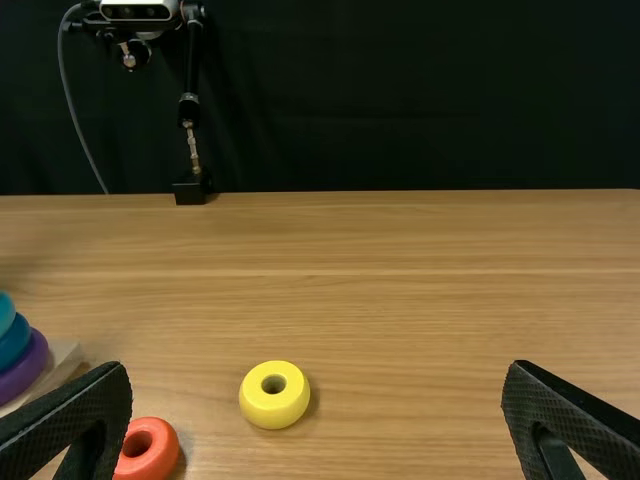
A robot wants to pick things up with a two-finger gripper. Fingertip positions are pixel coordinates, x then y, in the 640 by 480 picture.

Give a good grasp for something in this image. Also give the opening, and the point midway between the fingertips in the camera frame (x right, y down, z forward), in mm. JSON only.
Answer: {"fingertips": [[226, 410], [325, 393]], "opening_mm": 70, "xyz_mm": [-26, 113, 274]}

